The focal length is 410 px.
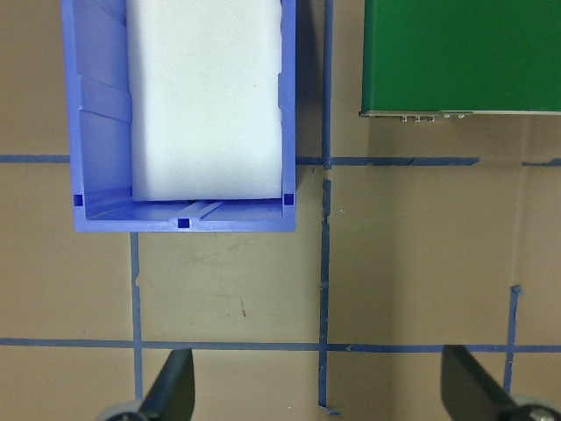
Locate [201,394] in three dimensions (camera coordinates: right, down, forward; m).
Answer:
(-0.102, 0.225, 0.498)

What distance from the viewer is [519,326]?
1.556ft

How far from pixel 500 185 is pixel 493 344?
0.614 ft

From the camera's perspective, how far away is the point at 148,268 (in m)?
0.482

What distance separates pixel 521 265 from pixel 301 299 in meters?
0.256

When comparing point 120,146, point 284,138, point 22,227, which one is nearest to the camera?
point 284,138

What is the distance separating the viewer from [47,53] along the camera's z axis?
1.499 ft

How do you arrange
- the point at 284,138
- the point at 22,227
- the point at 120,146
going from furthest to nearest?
the point at 22,227
the point at 120,146
the point at 284,138

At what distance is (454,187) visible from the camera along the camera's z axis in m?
0.458

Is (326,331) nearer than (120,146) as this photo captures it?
No

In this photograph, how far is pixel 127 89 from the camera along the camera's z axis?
43.6 cm

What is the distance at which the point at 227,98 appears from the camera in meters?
0.439

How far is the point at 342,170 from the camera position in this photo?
1.511 feet

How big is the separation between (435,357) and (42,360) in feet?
1.572

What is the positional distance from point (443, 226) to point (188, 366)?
39.5cm

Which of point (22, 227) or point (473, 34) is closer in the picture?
point (473, 34)

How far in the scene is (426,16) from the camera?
0.391 m

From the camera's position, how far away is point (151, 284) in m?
0.484

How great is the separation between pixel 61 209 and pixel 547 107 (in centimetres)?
53.5

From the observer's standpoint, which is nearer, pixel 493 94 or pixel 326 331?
pixel 493 94

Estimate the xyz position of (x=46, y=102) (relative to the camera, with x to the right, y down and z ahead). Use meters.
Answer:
(-0.273, -0.124, 0.463)

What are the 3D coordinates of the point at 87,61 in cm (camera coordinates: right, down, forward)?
(-17.8, -13.5, 36.6)

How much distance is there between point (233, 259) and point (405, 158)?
0.750 ft
